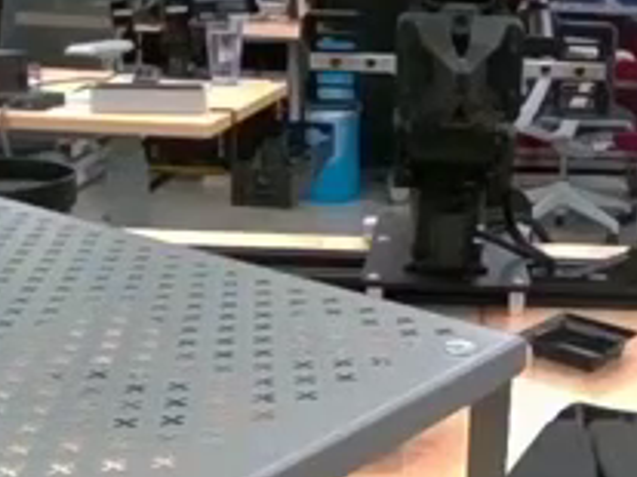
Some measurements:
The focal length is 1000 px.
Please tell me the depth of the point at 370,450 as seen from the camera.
26.1 centimetres, roughly.
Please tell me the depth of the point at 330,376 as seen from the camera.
28.8 centimetres, roughly.
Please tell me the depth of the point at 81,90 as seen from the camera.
224.5 centimetres, roughly.
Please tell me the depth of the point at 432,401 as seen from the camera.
27.9 centimetres, roughly.
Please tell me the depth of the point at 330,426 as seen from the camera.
25.6 centimetres, roughly.
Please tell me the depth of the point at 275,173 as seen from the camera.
218.1 centimetres, roughly.
